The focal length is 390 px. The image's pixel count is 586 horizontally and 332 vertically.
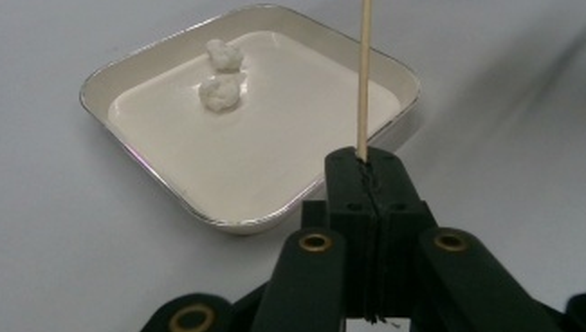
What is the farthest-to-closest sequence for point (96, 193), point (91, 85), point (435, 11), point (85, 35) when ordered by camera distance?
point (435, 11)
point (85, 35)
point (91, 85)
point (96, 193)

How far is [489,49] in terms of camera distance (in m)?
0.28

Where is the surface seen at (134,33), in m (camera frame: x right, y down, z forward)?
(-0.117, -0.098, 0.294)

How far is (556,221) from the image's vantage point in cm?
17.7

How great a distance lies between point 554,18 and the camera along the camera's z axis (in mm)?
303

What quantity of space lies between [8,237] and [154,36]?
0.17 metres

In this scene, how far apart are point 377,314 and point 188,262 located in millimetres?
107

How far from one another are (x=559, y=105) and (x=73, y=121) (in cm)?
29.2

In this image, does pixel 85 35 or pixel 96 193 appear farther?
pixel 85 35

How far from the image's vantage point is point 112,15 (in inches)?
12.36

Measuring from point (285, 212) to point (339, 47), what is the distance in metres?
0.14

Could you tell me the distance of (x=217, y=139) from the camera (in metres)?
0.21

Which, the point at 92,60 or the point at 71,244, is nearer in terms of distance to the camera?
the point at 71,244

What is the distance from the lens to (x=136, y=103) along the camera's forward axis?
237 millimetres

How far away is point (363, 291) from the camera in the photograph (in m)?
0.08

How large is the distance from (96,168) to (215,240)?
3.11 inches

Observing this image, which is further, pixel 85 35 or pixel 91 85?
pixel 85 35

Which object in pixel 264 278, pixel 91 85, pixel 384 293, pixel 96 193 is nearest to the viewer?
pixel 384 293

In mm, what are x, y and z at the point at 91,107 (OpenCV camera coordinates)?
(-108, -32, 216)

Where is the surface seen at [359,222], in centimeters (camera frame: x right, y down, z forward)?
(1.3, 1.1, 7.8)

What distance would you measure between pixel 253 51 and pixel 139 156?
12.3cm

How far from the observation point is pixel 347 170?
0.312 ft

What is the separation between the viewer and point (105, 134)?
222 mm
